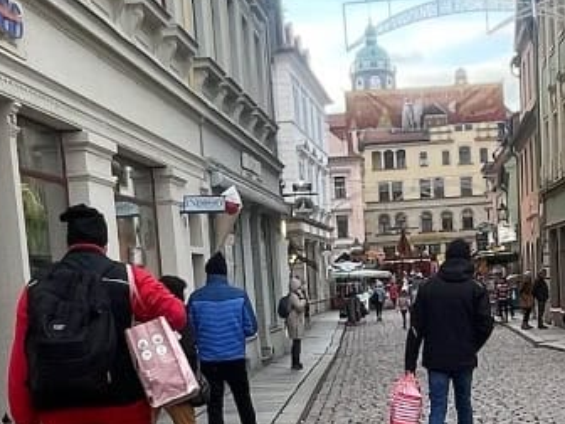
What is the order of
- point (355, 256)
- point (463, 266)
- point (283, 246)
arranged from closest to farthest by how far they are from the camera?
point (463, 266)
point (283, 246)
point (355, 256)

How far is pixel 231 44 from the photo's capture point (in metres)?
18.5

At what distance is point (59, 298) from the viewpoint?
4.00 metres

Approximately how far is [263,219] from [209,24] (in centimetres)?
717

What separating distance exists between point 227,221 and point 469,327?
10178 millimetres

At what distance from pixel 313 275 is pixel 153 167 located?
26974 millimetres

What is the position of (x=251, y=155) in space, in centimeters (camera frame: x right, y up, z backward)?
(-65, 132, -2056)

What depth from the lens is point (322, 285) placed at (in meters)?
43.5

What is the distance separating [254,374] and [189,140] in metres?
4.21

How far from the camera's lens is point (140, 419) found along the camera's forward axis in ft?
13.7

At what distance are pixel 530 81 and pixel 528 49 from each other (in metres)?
1.43

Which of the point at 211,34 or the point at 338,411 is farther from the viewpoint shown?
the point at 211,34

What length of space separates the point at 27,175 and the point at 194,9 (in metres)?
7.11

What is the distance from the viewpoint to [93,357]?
12.8ft

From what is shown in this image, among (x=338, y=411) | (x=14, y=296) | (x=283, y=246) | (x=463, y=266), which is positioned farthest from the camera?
(x=283, y=246)

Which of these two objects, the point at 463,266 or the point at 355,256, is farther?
the point at 355,256

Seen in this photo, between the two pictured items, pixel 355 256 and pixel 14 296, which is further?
pixel 355 256

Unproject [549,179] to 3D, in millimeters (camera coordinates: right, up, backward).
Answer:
(9374, 1151, -29429)

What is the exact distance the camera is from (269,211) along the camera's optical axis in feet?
72.4

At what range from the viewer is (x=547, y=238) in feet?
102

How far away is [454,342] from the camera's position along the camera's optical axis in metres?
6.35

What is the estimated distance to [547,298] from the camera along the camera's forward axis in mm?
27675

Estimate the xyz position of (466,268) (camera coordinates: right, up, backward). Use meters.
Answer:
(1.43, -0.43, -6.56)
